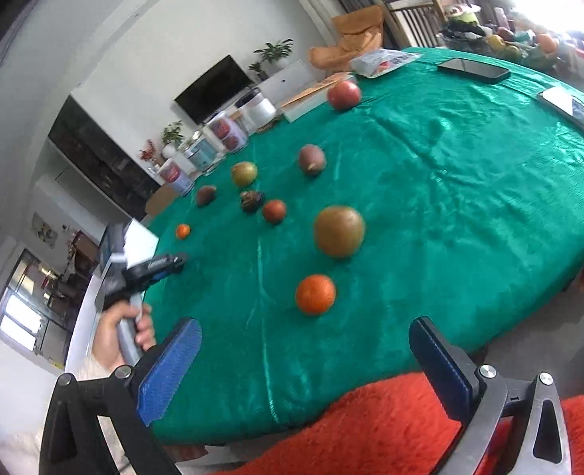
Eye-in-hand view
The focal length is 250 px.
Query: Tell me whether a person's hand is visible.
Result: Yes, at the left.
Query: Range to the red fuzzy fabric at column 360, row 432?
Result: 10.0 cm
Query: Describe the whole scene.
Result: A wide, tilted view shows a large surface covered in green cloth, with several round, fruit-like items in orange, red, brown and yellow-green scattered over it. A hand holds a dark device at the left, and containers and papers sit toward the far end. Fuzzy red material fills part of the foreground, and a tan chair and a dark screen are in the background.
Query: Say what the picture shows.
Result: The picture shows round, fruit-like items spread out on a green cloth in a room, with a gripper's dark and blue parts in the foreground.
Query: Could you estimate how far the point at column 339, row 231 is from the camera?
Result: 21.3 cm
